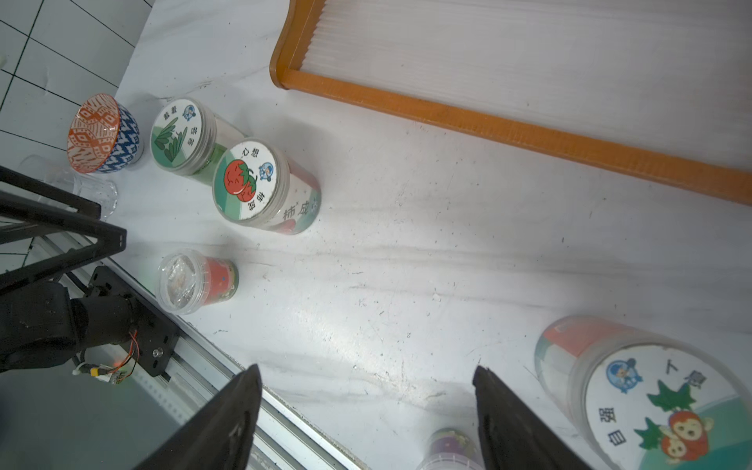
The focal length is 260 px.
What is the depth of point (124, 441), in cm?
37.8
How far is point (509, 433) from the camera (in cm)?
7.3
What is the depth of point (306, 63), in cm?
35.6
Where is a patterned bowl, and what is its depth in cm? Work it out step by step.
Position in the image: (103, 134)
Endpoints: (93, 96), (109, 172)
Apparent span = √((109 − 93)² + (172 − 96)²) = 78 px
True span ≈ 12.2 cm
Distance = focal length × true span ÷ apparent span = 260 × 12.2 ÷ 78 = 40.7 cm
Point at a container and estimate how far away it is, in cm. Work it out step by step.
Position in the image: (267, 193)
Endpoints: (255, 227), (280, 152)
Apparent span = √((280 − 255)² + (227 − 152)²) = 79 px
True span ≈ 7.3 cm
Distance = focal length × true span ÷ apparent span = 260 × 7.3 ÷ 79 = 24.0 cm
